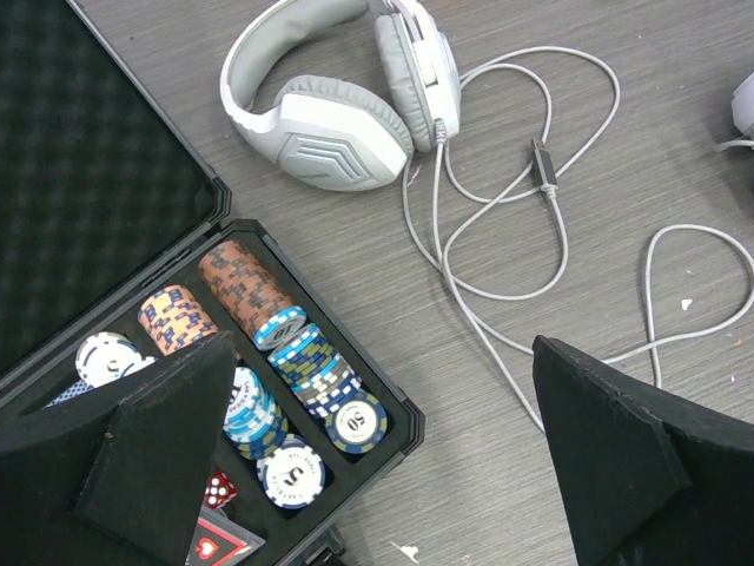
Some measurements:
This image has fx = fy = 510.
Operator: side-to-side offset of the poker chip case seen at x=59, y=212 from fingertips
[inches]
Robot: It's 9.0 inches left.
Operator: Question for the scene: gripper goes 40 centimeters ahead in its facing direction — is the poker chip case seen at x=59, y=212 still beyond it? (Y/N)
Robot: N
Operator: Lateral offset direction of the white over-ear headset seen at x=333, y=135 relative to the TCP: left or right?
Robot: For the white over-ear headset seen at x=333, y=135, it's left.
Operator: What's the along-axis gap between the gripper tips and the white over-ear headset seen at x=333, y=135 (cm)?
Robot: Looks like 22.3 centimeters.
